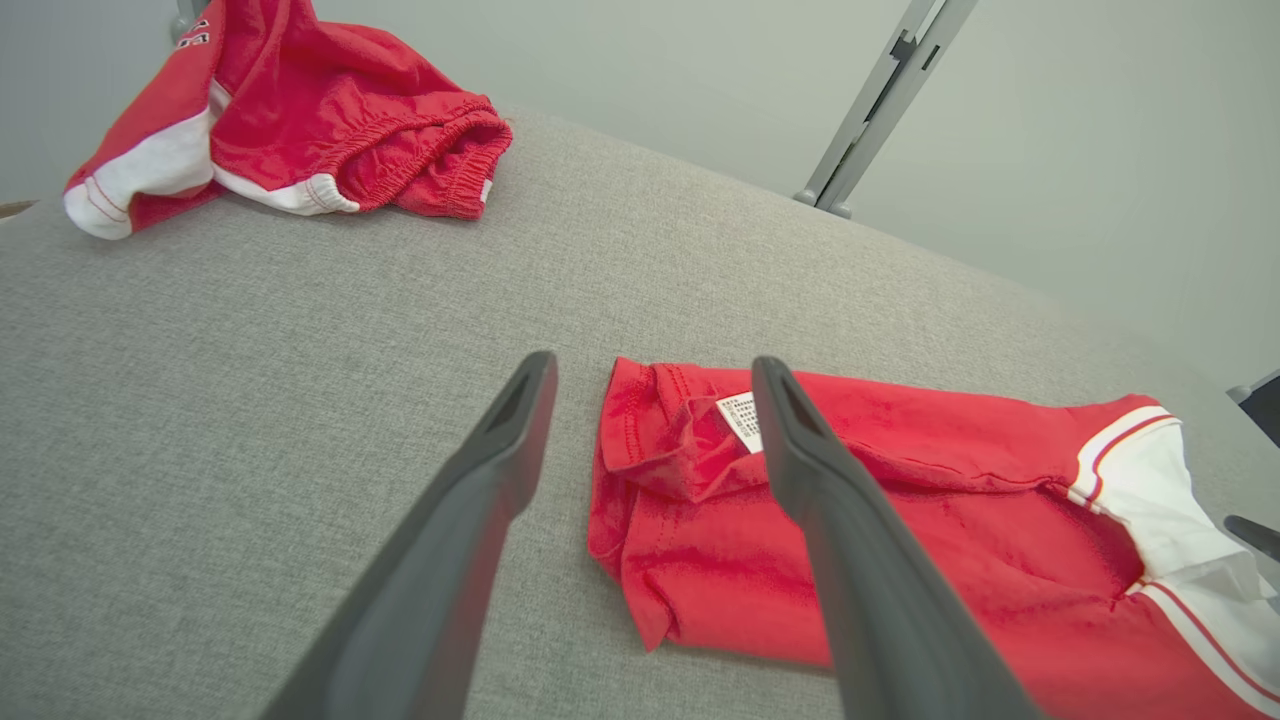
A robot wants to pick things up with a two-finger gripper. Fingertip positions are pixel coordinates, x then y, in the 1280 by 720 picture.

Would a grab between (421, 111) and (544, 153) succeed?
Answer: Yes

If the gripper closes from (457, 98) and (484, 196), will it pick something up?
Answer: No

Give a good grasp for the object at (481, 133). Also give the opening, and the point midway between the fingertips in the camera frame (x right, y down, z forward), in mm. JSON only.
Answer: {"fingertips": [[428, 183], [506, 110]], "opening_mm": 85, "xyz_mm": [-103, -121, 292]}

